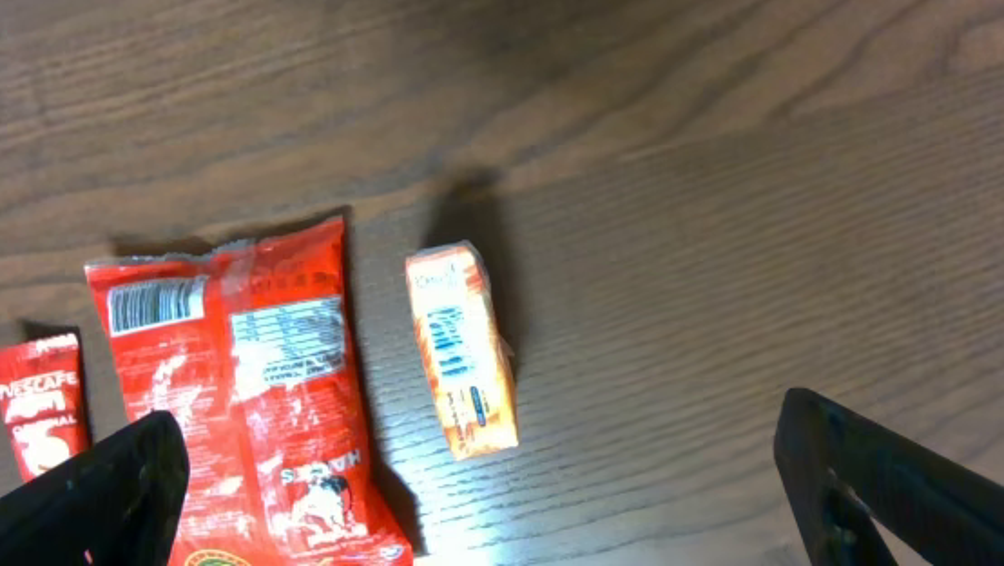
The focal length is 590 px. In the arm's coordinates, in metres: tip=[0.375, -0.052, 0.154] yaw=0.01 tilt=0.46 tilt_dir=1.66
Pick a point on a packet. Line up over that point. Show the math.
Packet: at (457, 336)
Where the gripper would land: (478, 345)
Error right in the image ≈ -0.007 m
Error up in the image ≈ 0.003 m
Image right, in the arm's axes = (cos(yaw), sin(yaw)) = (cos(0.01), sin(0.01)) = (1.000, 0.010)
Image up, in the arm's axes = (-sin(yaw), cos(yaw)) = (-0.010, 1.000)
Move = error right × image right + error up × image up = -0.007 × (1.000, 0.010) + 0.003 × (-0.010, 1.000) = (-0.007, 0.003) m
New position = tip + move = (0.375, -0.052) + (-0.007, 0.003) = (0.368, -0.049) m
Length of the move = √((-0.007)² + 0.003²) = 0.008 m
Lined up already (within 0.02 m)? 0.008 < 0.02, so yes
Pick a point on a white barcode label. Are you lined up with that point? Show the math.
White barcode label: at (151, 303)
Where the gripper would land: (478, 345)
Error right in the image ≈ -0.132 m
Error up in the image ≈ 0.010 m
Image right, in the arm's axes = (cos(yaw), sin(yaw)) = (cos(0.01), sin(0.01)) = (1.000, 0.010)
Image up, in the arm's axes = (-sin(yaw), cos(yaw)) = (-0.010, 1.000)
Move = error right × image right + error up × image up = -0.132 × (1.000, 0.010) + 0.010 × (-0.010, 1.000) = (-0.132, 0.009) m
New position = tip + move = (0.375, -0.052) + (-0.132, 0.009) = (0.243, -0.043) m
Length of the move = √((-0.132)² + 0.009²) = 0.132 m
Lined up (within 0.02 m)? 0.132 ≥ 0.02, so no
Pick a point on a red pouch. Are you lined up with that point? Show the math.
Red pouch: at (33, 369)
Where the gripper would land: (478, 345)
Error right in the image ≈ -0.198 m
Error up in the image ≈ -0.021 m
Image right, in the arm's axes = (cos(yaw), sin(yaw)) = (cos(0.01), sin(0.01)) = (1.000, 0.010)
Image up, in the arm's axes = (-sin(yaw), cos(yaw)) = (-0.010, 1.000)
Move = error right × image right + error up × image up = -0.198 × (1.000, 0.010) + (-0.021) × (-0.010, 1.000) = (-0.198, -0.023) m
New position = tip + move = (0.375, -0.052) + (-0.198, -0.023) = (0.177, -0.075) m
Length of the move = √((-0.198)² + (-0.023)²) = 0.199 m
Lined up (within 0.02 m)? 0.199 ≥ 0.02, so no
